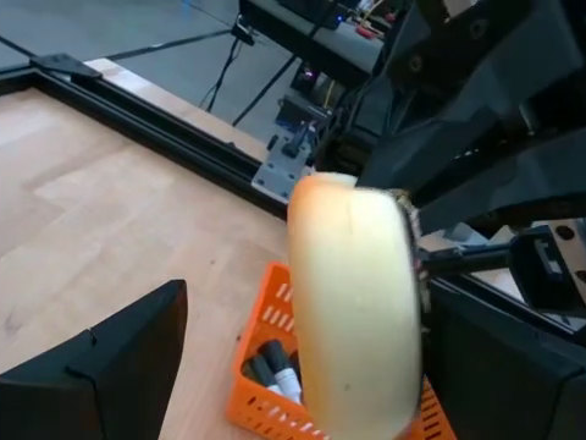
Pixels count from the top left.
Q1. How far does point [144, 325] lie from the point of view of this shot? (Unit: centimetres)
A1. 7.5 centimetres

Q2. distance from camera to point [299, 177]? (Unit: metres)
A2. 0.515 metres

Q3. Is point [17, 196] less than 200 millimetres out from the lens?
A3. No

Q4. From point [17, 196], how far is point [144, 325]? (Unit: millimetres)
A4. 303 millimetres

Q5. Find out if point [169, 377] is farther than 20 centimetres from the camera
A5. No

